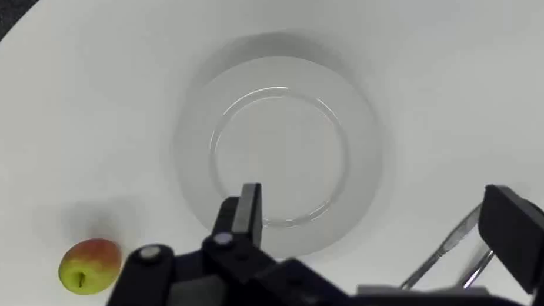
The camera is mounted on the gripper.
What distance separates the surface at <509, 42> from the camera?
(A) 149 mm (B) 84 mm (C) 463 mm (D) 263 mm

C

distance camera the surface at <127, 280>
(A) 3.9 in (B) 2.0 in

A

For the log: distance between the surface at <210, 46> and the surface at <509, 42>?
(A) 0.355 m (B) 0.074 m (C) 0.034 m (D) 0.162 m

A

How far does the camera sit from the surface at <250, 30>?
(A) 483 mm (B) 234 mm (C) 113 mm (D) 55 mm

A

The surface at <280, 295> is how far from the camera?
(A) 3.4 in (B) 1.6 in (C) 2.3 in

A

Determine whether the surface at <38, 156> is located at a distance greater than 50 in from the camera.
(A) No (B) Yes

A

